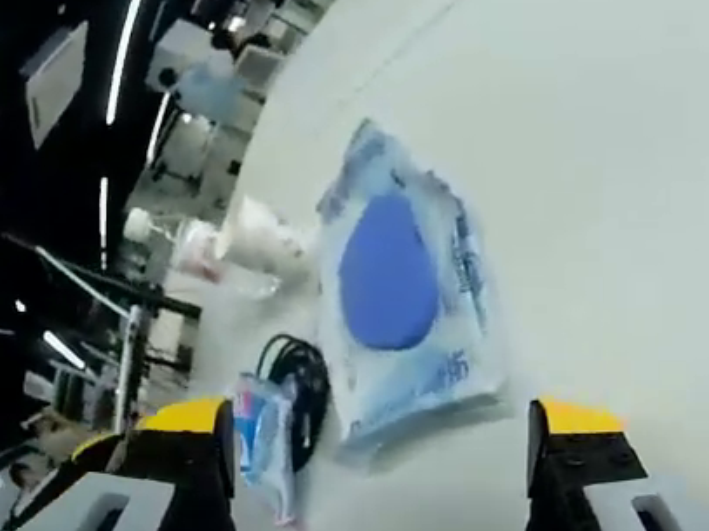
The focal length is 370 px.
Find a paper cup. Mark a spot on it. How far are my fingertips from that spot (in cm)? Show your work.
Where the fingertips would meet: at (404, 386), depth: about 12.8 cm
Paper cup: at (256, 241), depth: about 30.2 cm
Ahead = object depth - fingertip depth = 30.2 - 12.8 = 17.4 cm
Right of the fingertips: about -11.1 cm
Down from the fingertips: about -5.1 cm
Total distance = sqrt(ahead^2 + right^2 + down^2) = sqrt(17.4^2 + (-11.1)^2 + (-5.1)^2) = 21.3 cm
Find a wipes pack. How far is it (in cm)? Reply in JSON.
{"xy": [453, 362], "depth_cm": 14.9}
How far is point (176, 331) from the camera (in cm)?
183.3
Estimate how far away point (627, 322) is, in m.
0.11
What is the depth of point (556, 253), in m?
0.14
